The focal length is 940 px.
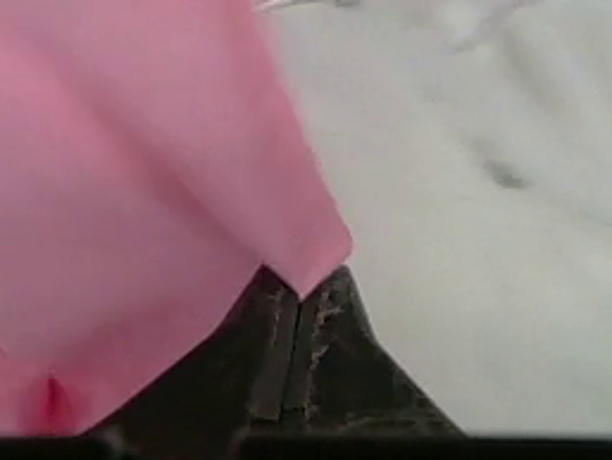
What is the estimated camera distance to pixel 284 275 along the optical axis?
137 millimetres

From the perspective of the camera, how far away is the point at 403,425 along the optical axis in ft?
0.274

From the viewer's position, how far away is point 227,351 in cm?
10.5

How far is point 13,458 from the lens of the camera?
0.035 m
